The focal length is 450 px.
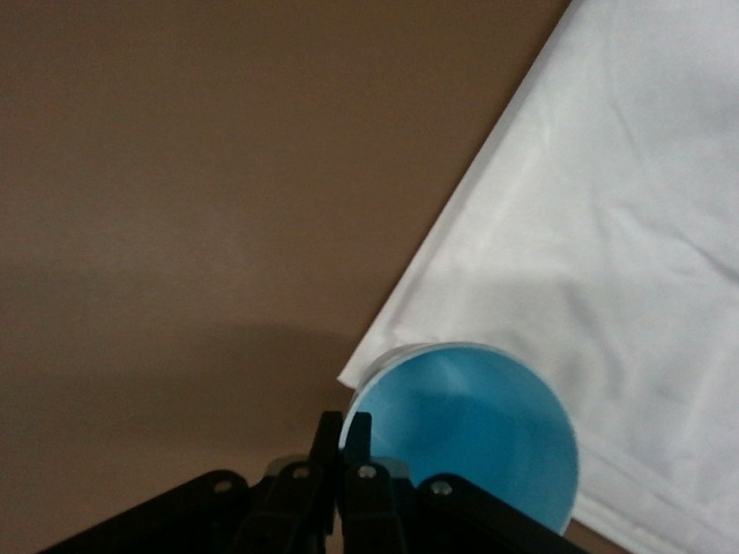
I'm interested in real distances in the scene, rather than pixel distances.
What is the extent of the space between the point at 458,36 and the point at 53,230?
0.889 feet

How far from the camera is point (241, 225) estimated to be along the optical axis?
0.268 m

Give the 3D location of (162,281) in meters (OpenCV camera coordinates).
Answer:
(-0.125, -0.001, 0.264)

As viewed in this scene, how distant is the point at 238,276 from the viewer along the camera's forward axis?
0.267 m

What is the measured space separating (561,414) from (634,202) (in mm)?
194

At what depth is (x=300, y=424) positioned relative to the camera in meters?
0.271

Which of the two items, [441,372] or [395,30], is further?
[395,30]

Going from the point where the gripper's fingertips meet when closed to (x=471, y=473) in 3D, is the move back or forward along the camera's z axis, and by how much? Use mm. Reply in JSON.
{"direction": "forward", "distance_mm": 32}

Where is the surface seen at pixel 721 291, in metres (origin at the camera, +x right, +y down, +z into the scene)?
(0.229, 0.006, 0.292)

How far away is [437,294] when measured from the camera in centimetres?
27.3

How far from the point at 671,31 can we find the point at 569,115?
9.0 cm

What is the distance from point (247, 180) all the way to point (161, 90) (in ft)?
0.240

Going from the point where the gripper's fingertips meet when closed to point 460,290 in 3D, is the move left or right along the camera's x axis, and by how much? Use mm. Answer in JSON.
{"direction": "right", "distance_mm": 64}

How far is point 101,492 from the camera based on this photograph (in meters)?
0.261

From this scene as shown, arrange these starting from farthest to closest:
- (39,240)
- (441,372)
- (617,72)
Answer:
1. (617,72)
2. (39,240)
3. (441,372)

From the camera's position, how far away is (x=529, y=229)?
27.9 cm

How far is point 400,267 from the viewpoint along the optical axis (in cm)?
27.6

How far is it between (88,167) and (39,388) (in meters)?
0.131

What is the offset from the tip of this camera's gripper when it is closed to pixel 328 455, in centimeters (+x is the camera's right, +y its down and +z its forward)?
(-0.3, -1.2, -3.4)

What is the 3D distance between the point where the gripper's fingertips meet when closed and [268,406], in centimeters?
11.8

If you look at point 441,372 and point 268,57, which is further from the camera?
point 268,57

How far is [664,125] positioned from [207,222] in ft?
0.973

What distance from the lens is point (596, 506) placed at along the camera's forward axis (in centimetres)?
28.2

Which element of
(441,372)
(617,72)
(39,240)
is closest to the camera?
(441,372)

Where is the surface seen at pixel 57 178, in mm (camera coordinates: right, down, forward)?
(-184, -60, 258)

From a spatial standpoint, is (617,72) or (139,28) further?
(617,72)

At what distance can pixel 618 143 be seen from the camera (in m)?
0.285
